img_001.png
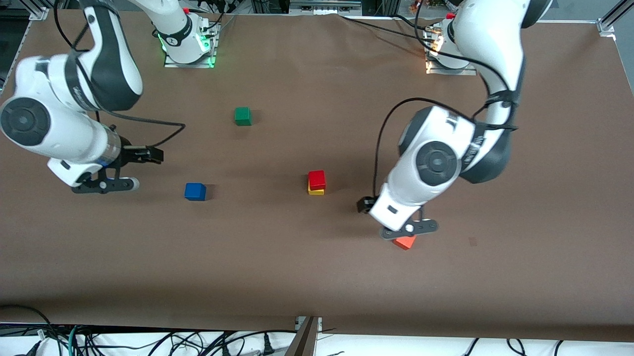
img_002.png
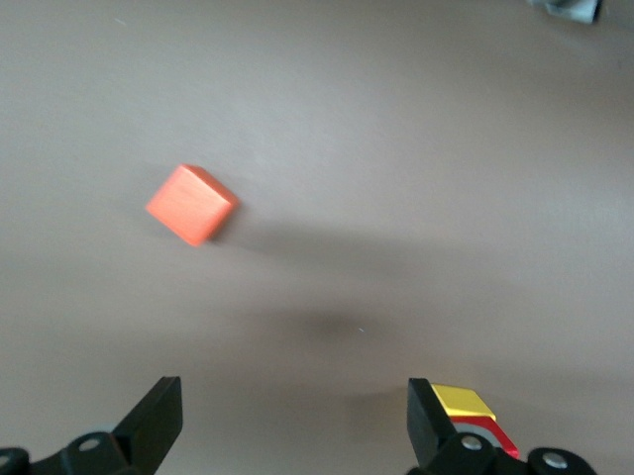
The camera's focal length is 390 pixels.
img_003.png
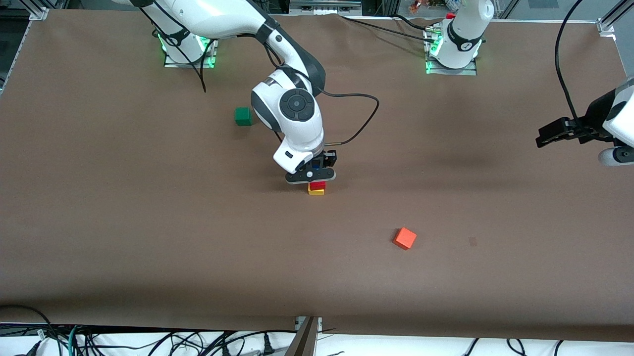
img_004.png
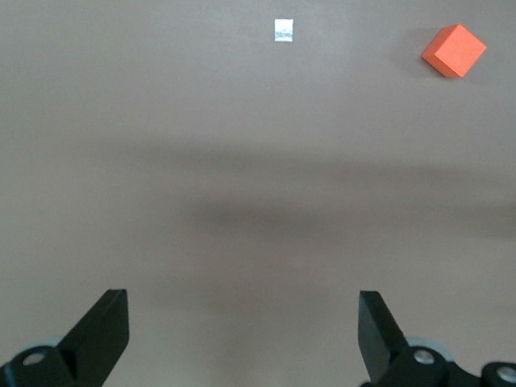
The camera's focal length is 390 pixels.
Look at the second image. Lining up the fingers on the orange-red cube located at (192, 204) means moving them 3.7 inches left and 3.1 inches up.
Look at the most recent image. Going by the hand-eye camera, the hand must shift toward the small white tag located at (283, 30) up.
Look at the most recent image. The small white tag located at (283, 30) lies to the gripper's right.
